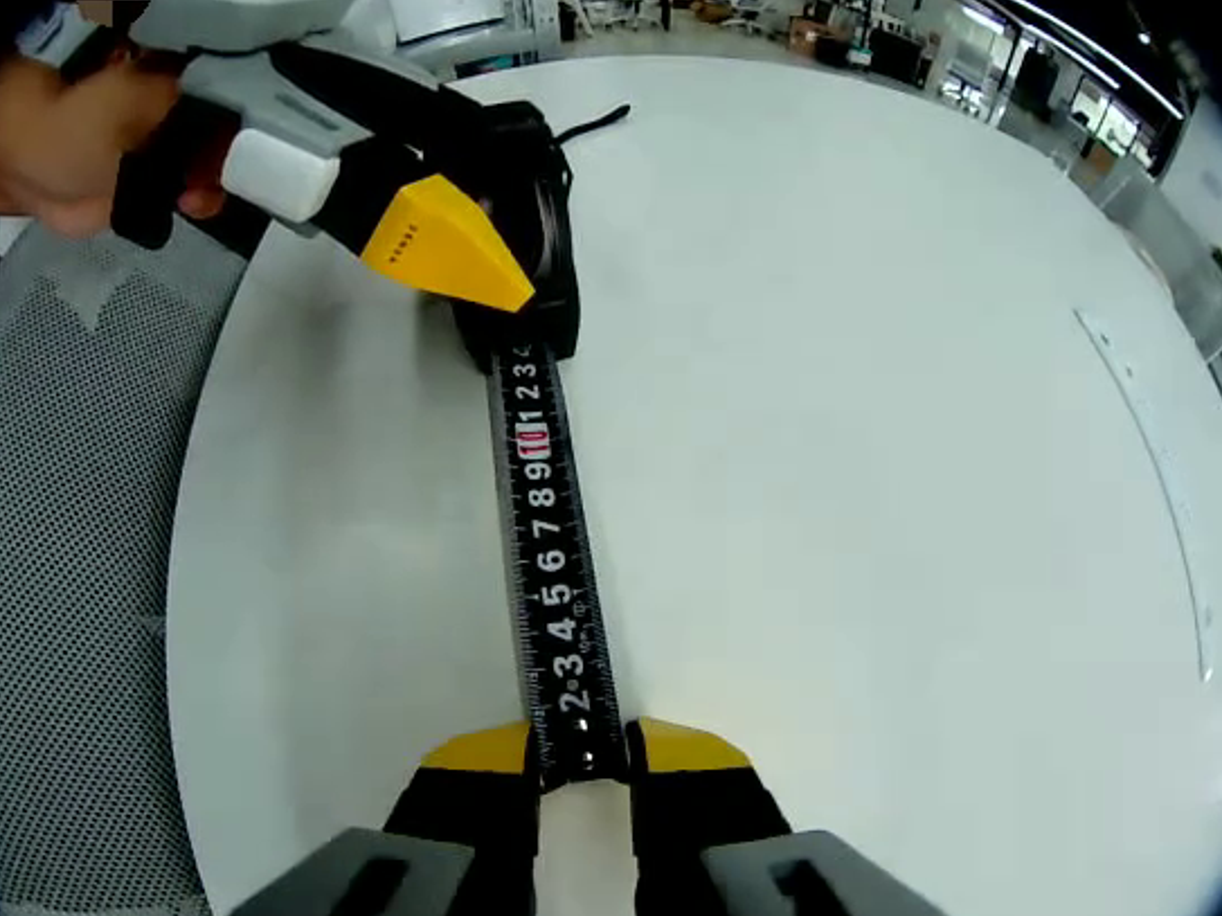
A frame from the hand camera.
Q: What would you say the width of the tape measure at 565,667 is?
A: about 0.022 m
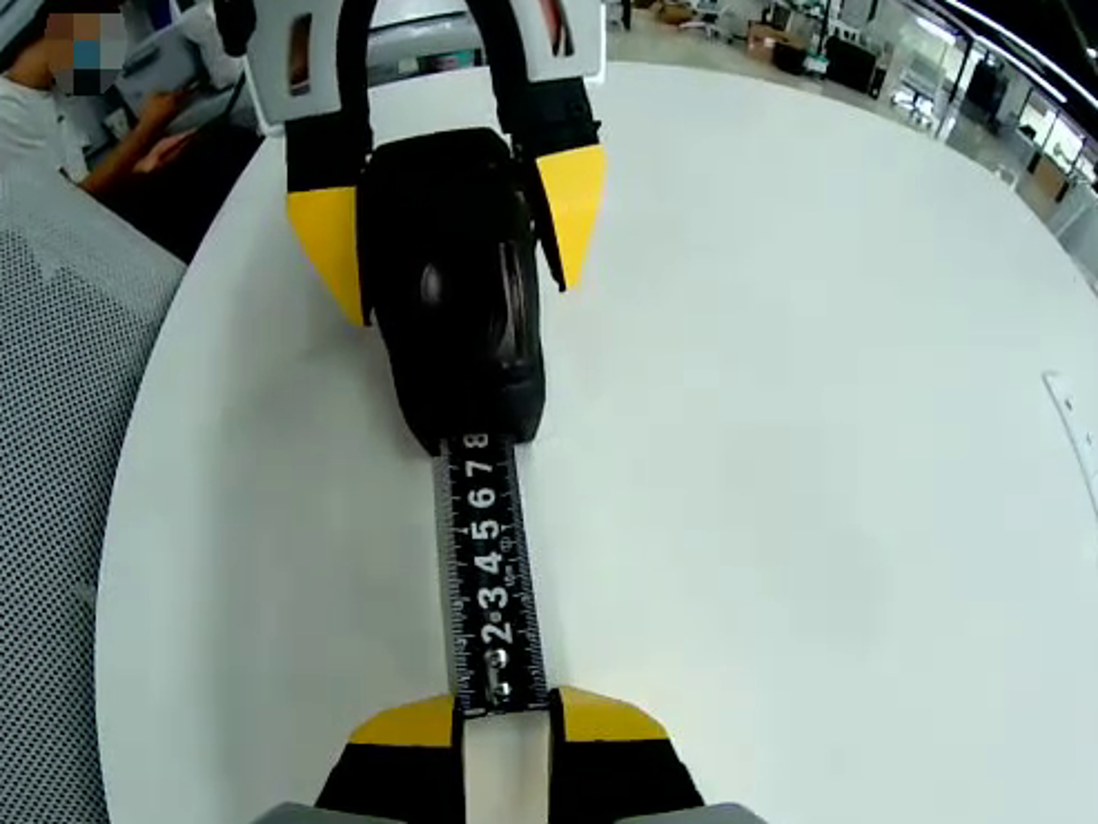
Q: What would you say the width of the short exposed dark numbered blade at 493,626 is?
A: about 0.023 m
